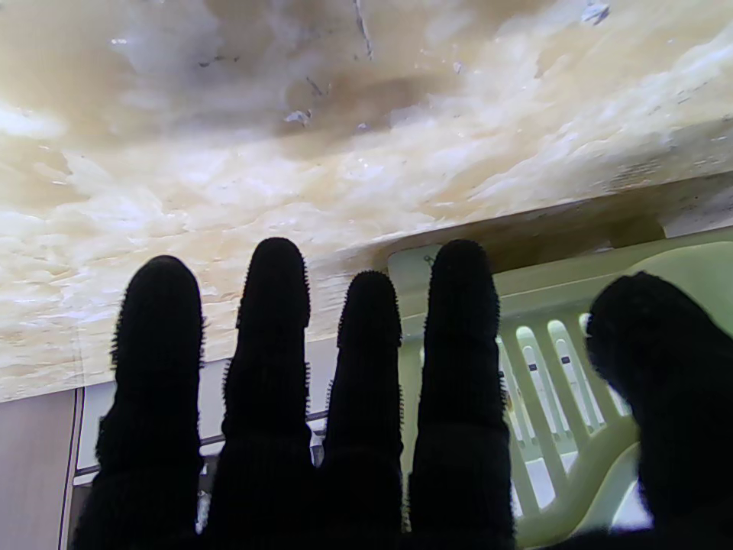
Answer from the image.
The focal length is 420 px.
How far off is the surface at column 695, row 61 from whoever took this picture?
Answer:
Roughly 6.3 in
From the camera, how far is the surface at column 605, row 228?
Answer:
Roughly 13.8 in
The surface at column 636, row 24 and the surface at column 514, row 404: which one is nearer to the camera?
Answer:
The surface at column 636, row 24
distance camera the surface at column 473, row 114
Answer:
Roughly 6.5 in
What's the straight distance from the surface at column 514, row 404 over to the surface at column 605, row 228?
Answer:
Roughly 7.6 in
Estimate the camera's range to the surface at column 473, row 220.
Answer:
Roughly 10.8 in
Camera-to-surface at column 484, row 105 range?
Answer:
Roughly 6.3 in
